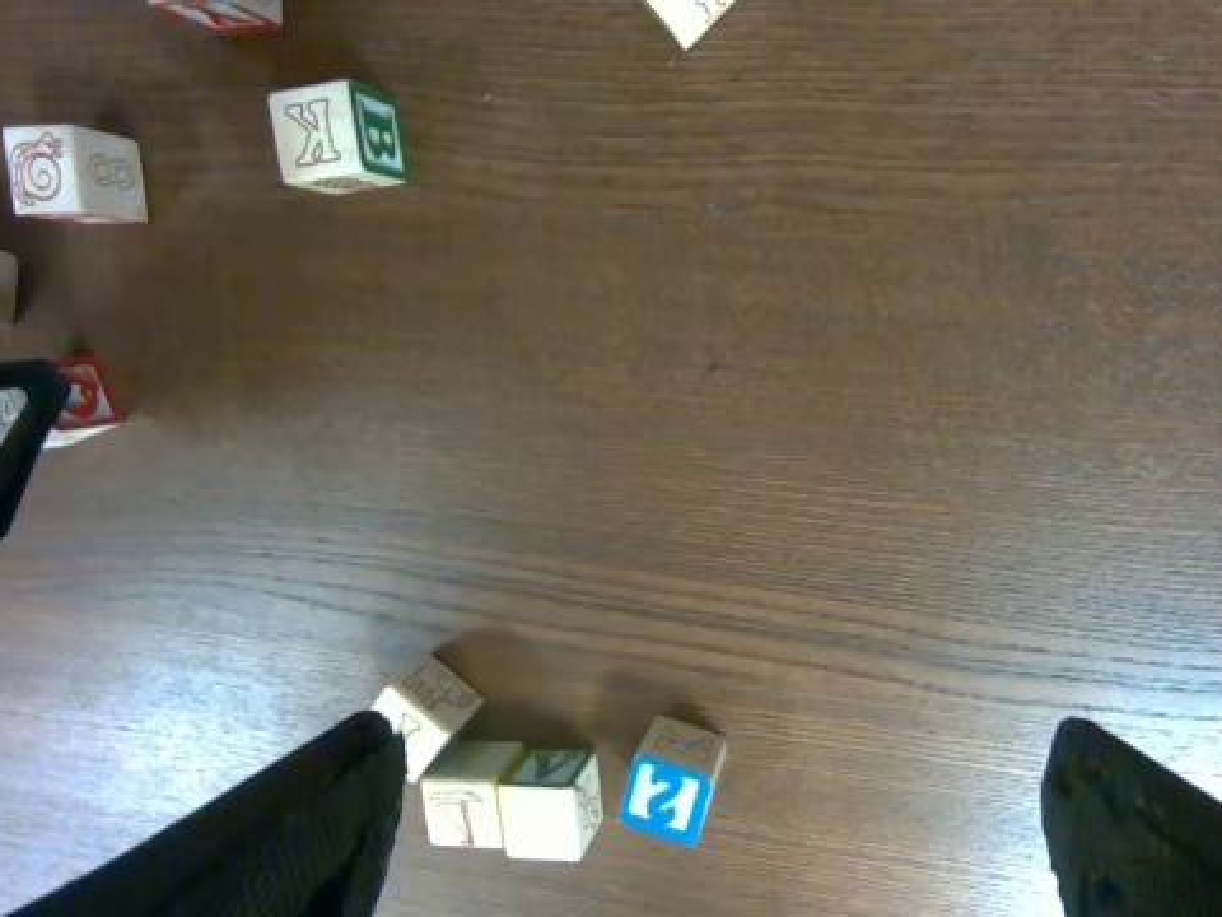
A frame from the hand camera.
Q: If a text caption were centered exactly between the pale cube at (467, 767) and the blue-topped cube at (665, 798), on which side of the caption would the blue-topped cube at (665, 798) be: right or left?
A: Right
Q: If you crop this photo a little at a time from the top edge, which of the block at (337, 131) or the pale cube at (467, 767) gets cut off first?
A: The block
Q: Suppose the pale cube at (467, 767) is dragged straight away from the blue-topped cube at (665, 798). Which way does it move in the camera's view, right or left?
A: Left
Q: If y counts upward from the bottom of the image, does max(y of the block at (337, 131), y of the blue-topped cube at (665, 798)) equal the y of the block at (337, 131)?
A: Yes
